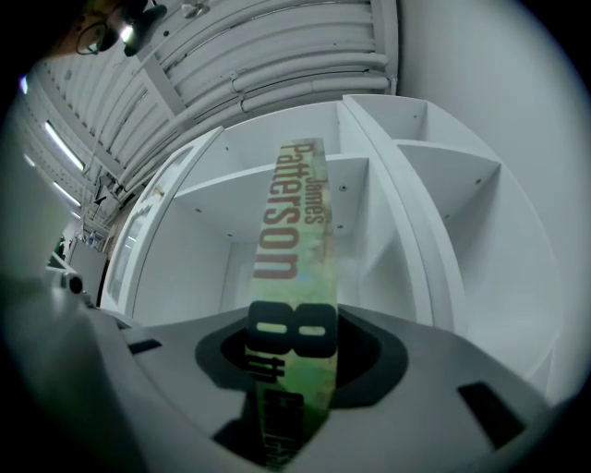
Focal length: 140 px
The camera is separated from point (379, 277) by 172 millimeters.
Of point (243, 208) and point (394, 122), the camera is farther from point (394, 122).
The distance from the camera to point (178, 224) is 256 millimeters.
